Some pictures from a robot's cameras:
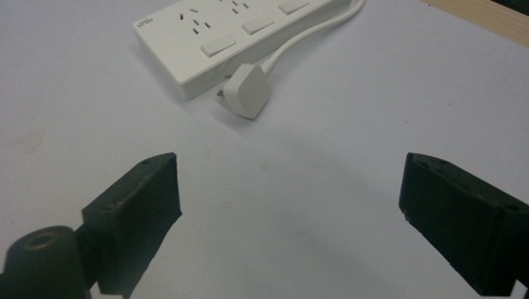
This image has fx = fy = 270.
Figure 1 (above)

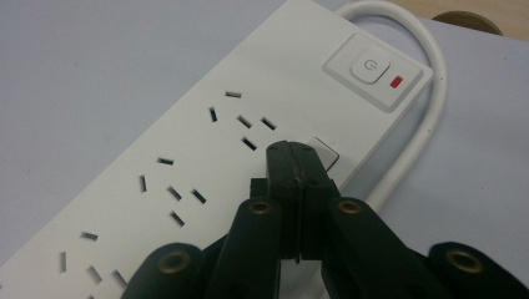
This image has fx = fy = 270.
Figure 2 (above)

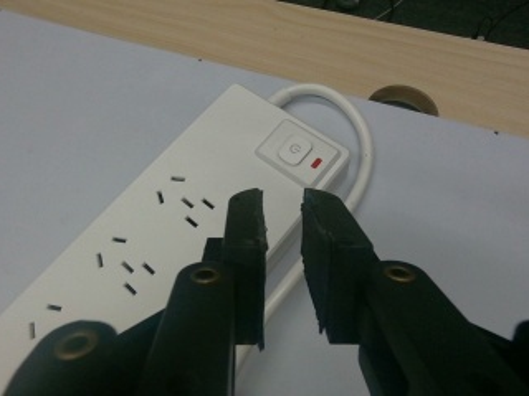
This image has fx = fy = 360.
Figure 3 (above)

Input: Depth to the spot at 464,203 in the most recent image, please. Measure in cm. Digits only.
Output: 20.0
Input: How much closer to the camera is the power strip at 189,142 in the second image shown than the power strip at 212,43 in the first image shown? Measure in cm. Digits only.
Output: 11.1
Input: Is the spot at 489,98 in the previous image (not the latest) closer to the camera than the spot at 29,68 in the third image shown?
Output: yes
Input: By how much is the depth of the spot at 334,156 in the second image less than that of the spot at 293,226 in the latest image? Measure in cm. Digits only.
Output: 6.5
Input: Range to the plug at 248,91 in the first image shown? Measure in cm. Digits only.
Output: 21.6
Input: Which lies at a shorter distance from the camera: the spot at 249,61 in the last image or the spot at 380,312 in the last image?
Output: spot at 380,312 in the last image
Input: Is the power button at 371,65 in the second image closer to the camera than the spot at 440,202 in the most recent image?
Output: yes
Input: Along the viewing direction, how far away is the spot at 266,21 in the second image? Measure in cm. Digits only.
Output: 14.3
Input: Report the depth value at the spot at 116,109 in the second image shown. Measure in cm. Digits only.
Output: 16.5
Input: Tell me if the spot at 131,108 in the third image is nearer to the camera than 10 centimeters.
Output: no
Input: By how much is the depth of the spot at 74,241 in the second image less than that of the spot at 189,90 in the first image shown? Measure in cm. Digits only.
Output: 11.5
